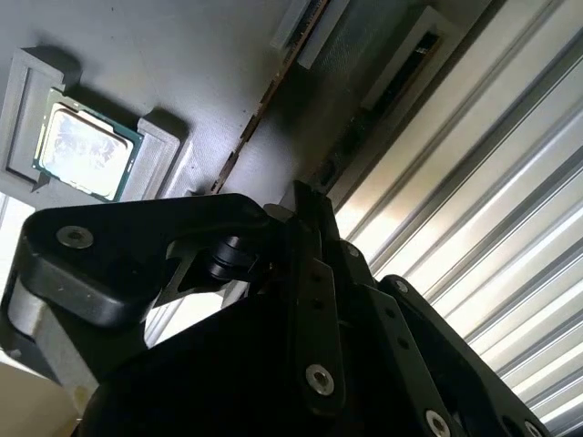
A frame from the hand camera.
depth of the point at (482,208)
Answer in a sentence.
Along the camera's viewing axis, the point at (482,208) is 17.2 cm out.
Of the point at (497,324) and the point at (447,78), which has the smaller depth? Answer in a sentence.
Of the point at (497,324) and the point at (447,78), nearest the camera position is the point at (447,78).
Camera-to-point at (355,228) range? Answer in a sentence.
In camera coordinates, the point at (355,228) has a depth of 17.9 cm.
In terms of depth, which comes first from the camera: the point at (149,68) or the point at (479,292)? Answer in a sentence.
Of the point at (149,68) and the point at (479,292), the one in front from the camera's view is the point at (149,68).
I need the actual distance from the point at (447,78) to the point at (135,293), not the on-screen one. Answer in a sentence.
The vector from the point at (447,78) to the point at (135,293) has a length of 13.9 cm.
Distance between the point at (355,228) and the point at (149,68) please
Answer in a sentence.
The Euclidean distance from the point at (355,228) to the point at (149,68) measures 11.5 cm.
